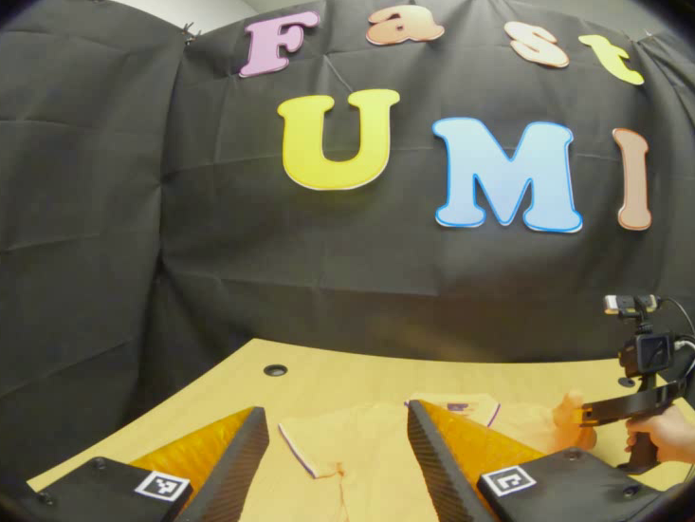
Camera-to-surface at (x=560, y=356) range? Give it in centimetres. -> About 66.3 centimetres.
Which is the more distant of the surface at (x=254, y=257) and the surface at (x=276, y=439)? -> The surface at (x=254, y=257).
Which has the larger depth value, the surface at (x=422, y=493) or the surface at (x=572, y=150)? -> The surface at (x=572, y=150).
how far away is the surface at (x=352, y=263) from the camera in this shot
Give it in centimetres. -> About 79.6 centimetres.
The surface at (x=429, y=94) — depth? Give it in centimetres. -> About 68.2 centimetres.
Distance of the surface at (x=422, y=493) relative to the surface at (x=560, y=356)? Give it in centimetres. -> About 62.1 centimetres.
